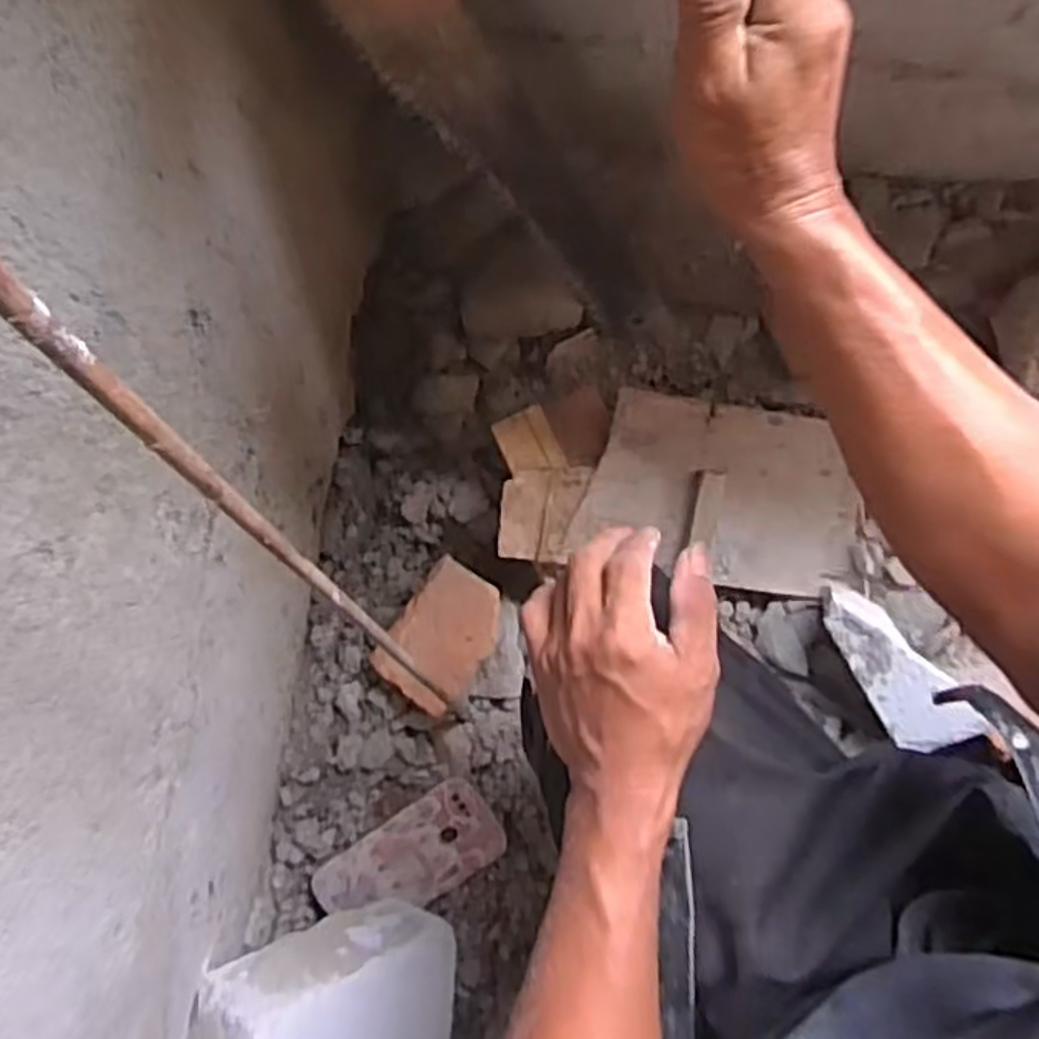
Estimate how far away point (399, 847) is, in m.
0.77
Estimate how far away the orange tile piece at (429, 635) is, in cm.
74.3
